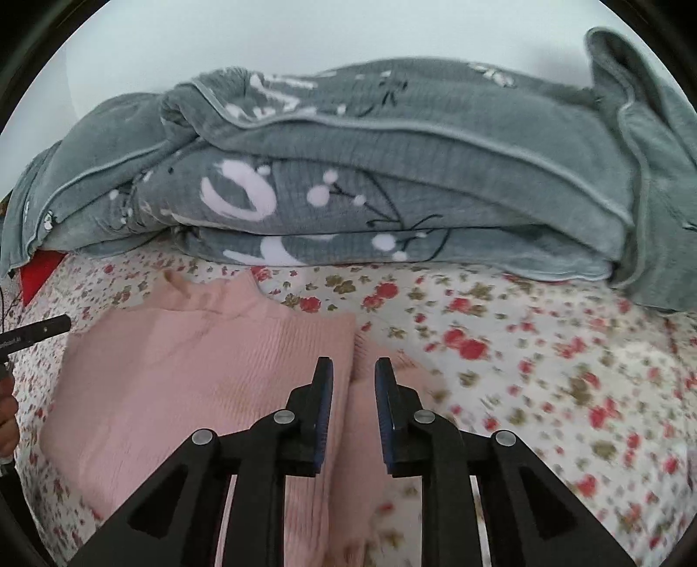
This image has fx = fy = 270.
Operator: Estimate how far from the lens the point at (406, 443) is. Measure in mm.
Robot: About 73 mm
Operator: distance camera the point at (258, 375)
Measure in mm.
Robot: About 195 mm
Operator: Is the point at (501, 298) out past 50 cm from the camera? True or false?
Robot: False
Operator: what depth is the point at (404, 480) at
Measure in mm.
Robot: About 140 mm
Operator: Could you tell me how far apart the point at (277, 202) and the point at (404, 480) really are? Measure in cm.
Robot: About 26.2 cm
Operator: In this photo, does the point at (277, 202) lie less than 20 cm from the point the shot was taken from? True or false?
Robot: False
